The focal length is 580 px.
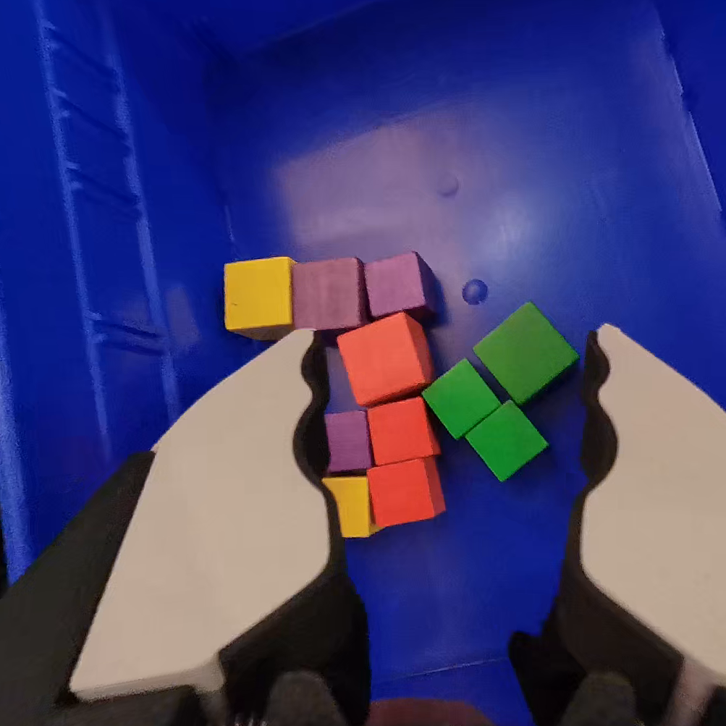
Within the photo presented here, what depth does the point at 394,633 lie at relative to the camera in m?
0.212

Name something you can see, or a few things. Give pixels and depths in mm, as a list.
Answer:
- blue box (82, 166): 193 mm

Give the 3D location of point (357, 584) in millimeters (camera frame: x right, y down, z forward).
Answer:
(0, 84, 220)

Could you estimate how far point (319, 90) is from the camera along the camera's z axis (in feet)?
0.822

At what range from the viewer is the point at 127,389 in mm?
182

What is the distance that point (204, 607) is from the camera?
0.229 ft

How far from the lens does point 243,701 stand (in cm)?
6.7

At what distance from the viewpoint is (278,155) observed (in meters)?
0.253

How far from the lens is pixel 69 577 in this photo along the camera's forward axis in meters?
0.076

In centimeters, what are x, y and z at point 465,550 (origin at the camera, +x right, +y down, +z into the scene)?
(3.9, 6.9, 20.6)

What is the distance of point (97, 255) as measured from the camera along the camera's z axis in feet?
0.618
